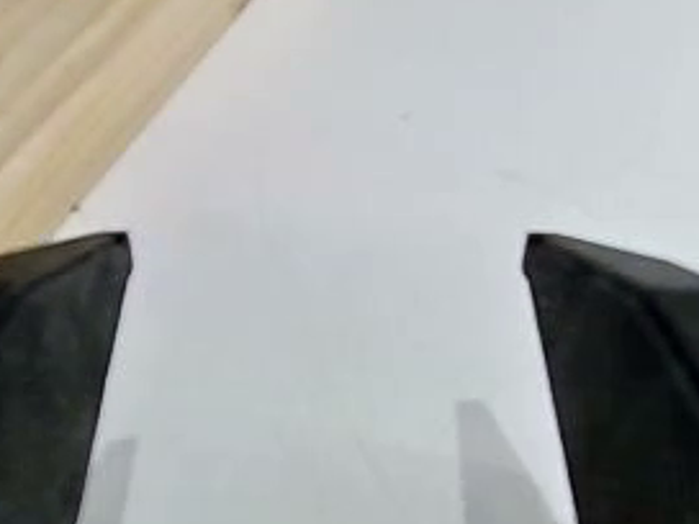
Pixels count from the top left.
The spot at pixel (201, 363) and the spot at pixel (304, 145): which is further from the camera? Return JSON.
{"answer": "spot at pixel (304, 145)"}

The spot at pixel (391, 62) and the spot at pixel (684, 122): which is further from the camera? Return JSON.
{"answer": "spot at pixel (391, 62)"}

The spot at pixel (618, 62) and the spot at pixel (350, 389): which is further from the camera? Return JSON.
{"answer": "spot at pixel (618, 62)"}

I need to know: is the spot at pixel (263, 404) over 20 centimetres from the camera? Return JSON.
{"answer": false}

